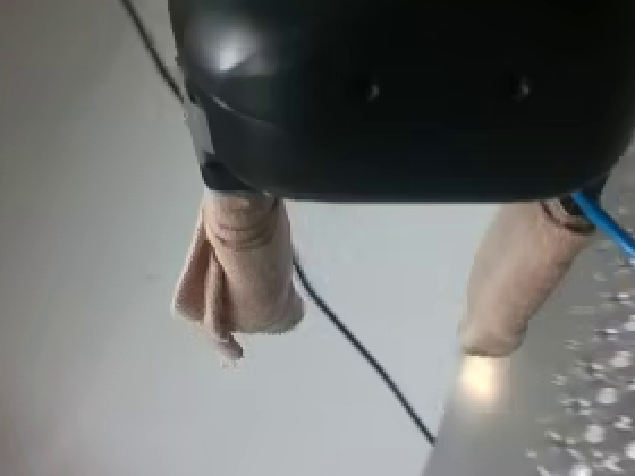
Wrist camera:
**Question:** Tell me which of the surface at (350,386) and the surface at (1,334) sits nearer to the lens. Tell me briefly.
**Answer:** the surface at (350,386)

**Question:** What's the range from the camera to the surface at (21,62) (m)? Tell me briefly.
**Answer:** Estimated at 1.9 m.

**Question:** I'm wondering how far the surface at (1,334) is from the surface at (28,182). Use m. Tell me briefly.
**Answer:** The distance is about 0.4 m.

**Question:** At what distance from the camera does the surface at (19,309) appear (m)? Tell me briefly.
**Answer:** 1.5 m or so.

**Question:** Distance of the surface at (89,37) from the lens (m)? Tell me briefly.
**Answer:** The camera is 1.8 m from the surface at (89,37).

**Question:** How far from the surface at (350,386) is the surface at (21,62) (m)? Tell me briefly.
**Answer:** Somewhere around 1.3 m.

